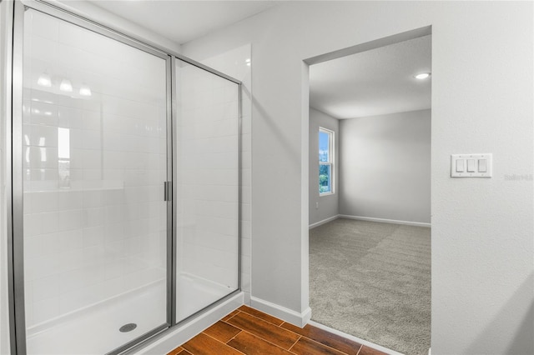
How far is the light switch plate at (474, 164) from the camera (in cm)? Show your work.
Endpoints: (450, 165), (492, 165)
Real span ≈ 22.7 cm
Span in the image = 492 - 450 = 42 px
Focal length ≈ 270 px
Distance = focal length · real span / span in the image = 270 · 22.7 / 42 = 145.9 cm
